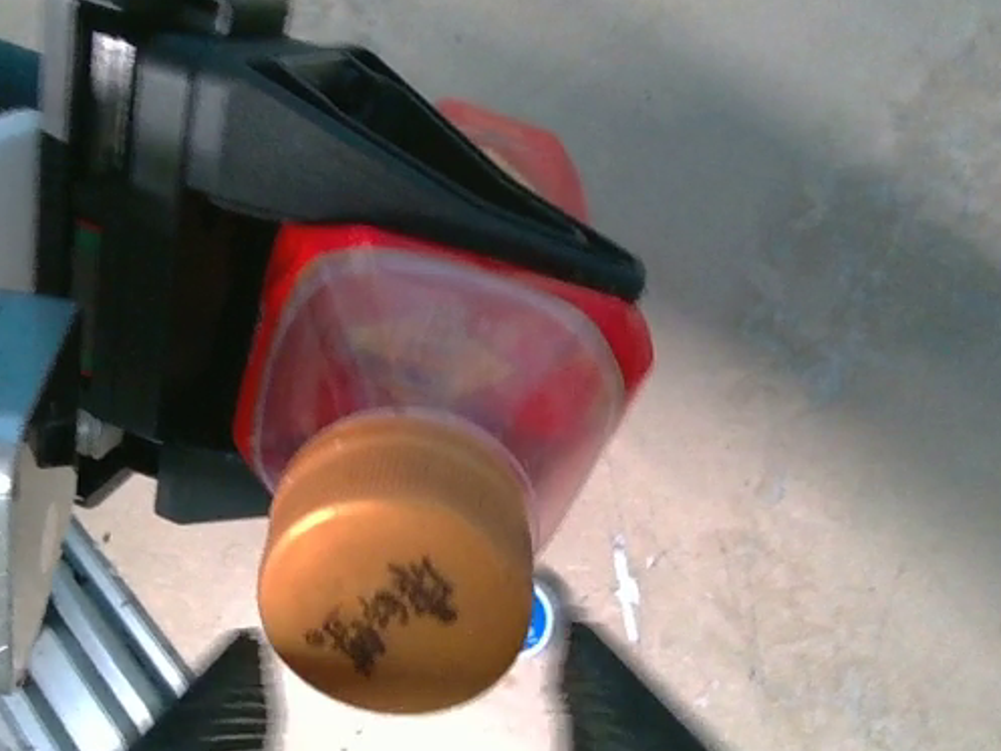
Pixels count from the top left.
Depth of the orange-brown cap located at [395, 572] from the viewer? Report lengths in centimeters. roughly 8cm
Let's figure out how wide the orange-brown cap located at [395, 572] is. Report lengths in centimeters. roughly 3cm
